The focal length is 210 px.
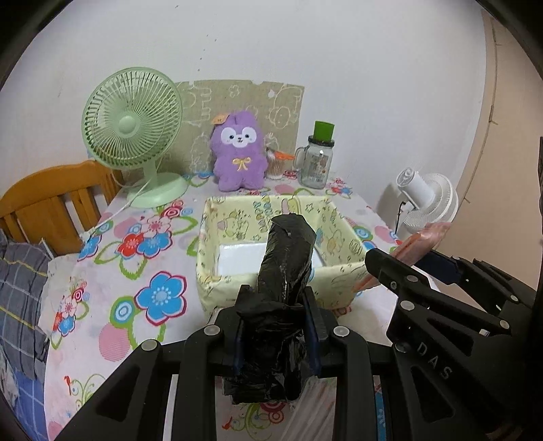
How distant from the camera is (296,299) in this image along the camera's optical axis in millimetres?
94

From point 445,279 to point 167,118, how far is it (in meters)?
0.459

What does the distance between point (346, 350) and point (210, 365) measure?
0.158 ft

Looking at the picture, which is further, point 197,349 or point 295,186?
point 295,186

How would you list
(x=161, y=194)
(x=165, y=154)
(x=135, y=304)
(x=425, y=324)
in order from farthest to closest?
(x=165, y=154), (x=161, y=194), (x=135, y=304), (x=425, y=324)

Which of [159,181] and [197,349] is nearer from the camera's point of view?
[197,349]

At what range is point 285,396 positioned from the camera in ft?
0.263

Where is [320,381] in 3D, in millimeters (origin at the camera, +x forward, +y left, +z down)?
(197, -55, 169)

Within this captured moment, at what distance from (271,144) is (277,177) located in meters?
0.113

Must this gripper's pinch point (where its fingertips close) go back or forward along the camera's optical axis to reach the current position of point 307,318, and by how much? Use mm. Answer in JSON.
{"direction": "back", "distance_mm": 48}

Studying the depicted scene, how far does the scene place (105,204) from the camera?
0.536 metres

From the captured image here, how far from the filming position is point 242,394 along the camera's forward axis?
0.079 m

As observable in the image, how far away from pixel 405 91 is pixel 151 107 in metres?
0.828

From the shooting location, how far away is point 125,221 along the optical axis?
38.1cm

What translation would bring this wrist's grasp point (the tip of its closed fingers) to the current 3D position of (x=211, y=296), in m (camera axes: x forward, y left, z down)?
(0.056, 0.059, 0.021)

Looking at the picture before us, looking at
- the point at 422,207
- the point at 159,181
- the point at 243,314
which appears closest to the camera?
the point at 243,314

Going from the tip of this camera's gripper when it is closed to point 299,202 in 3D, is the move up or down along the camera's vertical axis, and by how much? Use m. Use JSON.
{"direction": "up", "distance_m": 0.089}

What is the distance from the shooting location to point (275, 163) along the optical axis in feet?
1.814

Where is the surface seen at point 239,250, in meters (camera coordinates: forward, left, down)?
(0.339, 0.056, 0.022)

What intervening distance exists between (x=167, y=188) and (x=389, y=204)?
0.912 meters

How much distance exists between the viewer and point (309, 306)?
88 millimetres

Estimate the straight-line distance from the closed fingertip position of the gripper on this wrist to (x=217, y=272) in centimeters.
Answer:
19.2

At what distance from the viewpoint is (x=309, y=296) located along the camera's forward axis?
0.094 meters

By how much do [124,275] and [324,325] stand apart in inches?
13.24

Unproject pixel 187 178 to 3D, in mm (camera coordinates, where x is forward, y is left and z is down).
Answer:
(557, 252, -172)

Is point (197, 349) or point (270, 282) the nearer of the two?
point (197, 349)

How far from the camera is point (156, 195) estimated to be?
43.4 cm
